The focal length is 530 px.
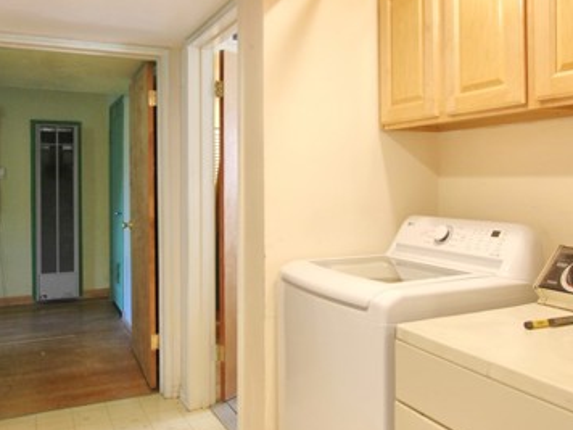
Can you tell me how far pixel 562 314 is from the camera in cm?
146

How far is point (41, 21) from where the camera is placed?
2455 millimetres

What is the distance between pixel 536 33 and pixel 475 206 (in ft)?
2.61

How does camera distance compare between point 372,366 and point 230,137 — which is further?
point 230,137

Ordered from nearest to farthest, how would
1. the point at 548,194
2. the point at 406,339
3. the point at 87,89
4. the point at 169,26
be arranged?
the point at 406,339
the point at 548,194
the point at 169,26
the point at 87,89

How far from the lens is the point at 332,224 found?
6.78ft

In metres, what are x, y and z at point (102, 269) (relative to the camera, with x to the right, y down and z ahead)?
(-1.90, 0.55, 5.47)

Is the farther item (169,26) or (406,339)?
(169,26)

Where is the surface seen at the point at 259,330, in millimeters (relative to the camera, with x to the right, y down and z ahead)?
(-104, 442, 2072)

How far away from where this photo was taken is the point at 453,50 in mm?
1709

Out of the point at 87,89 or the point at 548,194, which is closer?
the point at 548,194

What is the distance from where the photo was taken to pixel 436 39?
5.80 feet

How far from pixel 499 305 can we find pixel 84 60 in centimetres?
314

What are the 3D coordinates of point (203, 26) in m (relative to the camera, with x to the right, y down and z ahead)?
(-0.41, -0.94, 2.55)

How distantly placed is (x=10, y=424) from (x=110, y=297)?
271cm

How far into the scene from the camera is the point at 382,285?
4.97 feet

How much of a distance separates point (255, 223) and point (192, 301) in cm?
110

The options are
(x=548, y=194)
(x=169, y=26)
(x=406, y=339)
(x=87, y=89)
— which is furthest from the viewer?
(x=87, y=89)

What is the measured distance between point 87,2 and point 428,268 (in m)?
1.77

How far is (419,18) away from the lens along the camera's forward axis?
1.85m

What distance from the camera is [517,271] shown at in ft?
5.40

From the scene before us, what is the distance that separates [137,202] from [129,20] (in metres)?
1.41

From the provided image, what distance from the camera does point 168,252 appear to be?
3.10 meters
